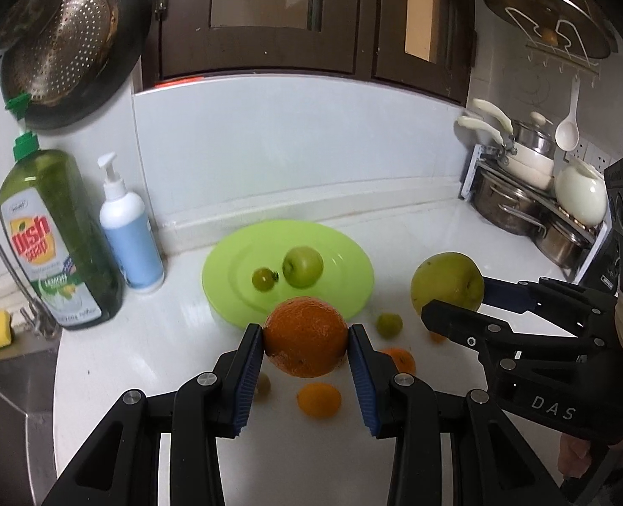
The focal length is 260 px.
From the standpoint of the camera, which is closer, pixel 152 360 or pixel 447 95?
pixel 152 360

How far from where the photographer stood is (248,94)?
0.298 metres

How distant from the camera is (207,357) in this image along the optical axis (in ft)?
0.778

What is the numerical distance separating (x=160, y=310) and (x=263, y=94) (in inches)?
12.50

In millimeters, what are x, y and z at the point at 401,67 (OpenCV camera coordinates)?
(192, -396, 424)

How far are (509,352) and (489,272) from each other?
37.9 centimetres

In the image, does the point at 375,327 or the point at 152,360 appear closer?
the point at 152,360

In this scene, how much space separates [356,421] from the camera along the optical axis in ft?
0.643

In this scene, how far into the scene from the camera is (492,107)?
404 millimetres

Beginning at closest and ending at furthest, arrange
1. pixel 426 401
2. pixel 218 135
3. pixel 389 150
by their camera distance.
pixel 426 401 → pixel 218 135 → pixel 389 150

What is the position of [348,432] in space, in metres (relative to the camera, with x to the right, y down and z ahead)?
(0.034, 0.157, 0.187)

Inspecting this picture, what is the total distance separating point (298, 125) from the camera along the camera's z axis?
1.180 ft

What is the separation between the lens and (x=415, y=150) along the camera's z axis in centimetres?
49.3

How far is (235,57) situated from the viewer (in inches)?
12.03

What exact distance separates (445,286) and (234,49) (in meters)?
0.419

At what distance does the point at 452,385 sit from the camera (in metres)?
0.222

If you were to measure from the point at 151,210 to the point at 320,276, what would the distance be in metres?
0.265

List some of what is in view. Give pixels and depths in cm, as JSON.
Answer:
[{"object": "plate", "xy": [350, 292], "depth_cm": 31.0}]
